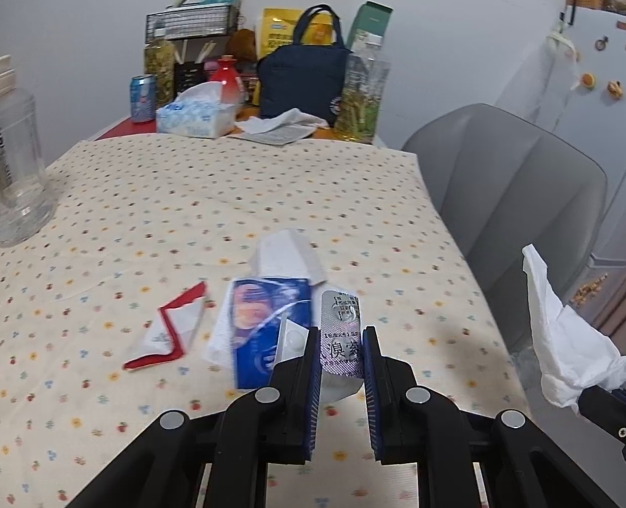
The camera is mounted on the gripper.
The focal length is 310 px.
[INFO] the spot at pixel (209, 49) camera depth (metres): 0.690
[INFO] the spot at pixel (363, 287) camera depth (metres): 0.281
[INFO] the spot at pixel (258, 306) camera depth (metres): 0.198
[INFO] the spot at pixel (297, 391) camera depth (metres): 0.080
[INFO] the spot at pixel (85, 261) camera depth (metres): 0.256
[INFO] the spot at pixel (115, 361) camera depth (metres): 0.187
